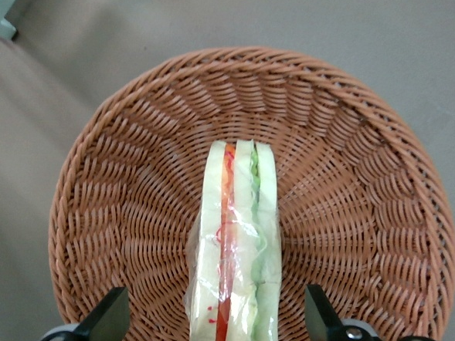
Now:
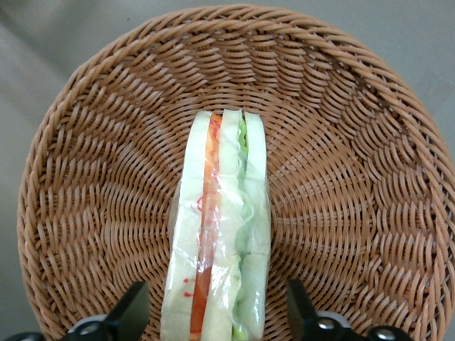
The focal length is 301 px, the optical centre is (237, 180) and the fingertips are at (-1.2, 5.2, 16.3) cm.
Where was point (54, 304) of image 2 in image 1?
[82, 316]
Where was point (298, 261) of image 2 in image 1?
[304, 277]
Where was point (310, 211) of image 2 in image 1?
[315, 232]
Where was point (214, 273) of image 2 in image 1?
[234, 300]
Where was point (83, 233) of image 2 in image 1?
[106, 249]
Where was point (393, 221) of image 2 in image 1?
[392, 242]
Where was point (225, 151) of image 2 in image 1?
[240, 183]
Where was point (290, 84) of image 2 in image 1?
[297, 115]
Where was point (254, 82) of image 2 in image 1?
[264, 112]
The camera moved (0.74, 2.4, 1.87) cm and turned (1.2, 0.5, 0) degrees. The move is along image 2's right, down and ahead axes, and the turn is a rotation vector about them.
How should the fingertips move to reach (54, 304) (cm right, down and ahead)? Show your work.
Match in image 1: (82, 316)
Lens distortion: small
Corrected for the turn = (82, 316) rotated by (-1.2, -0.5, 0) degrees = (77, 324)
Parallax in x = 77 - 54 = 23 px
Pixels from centre = 77 - 237 = -160 px
Depth = (focal length * move right - pixels from centre * move ahead) / parallax = (301 * 0.74 - (-160) * 1.87) / 23 = (222.74 - (-299.2)) / 23 = 521.94 / 23 = 22.7 cm
Right of the camera: about -13.9 cm
Down from the camera: about 9.5 cm
From the fingertips = (right, down, depth) - fingertips = (-13.9, 9.5, 22.7) - (-1.2, 5.2, 16.3) = (-12.7, 4.3, 6.4) cm
Between the fingers? no
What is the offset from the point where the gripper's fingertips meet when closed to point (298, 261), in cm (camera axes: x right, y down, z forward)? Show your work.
Match in image 1: (304, 277)
Lens distortion: small
Corrected for the turn = (304, 277) rotated by (-1.2, -0.5, 0) degrees = (302, 284)
Parallax in y = 284 - 261 = 23 px
Pixels from centre = 284 - 180 = 104 px
Depth = (focal length * move down - pixels from centre * move ahead) / parallax = (301 * 2.4 - 104 * 1.87) / 23 = (722.4 - 194.48) / 23 = 527.92 / 23 = 23.0 cm
Right of the camera = (x - centre x) * depth / focal length = (298 - 237) * 23.0 / 301 = 4.7 cm
Down from the camera = (y - centre y) * depth / focal length = (261 - 180) * 23.0 / 301 = 6.2 cm
From the fingertips = (right, down, depth) - fingertips = (4.7, 6.2, 23.0) - (-1.2, 5.2, 16.3) = (5.9, 1.0, 6.7) cm
Between the fingers? no
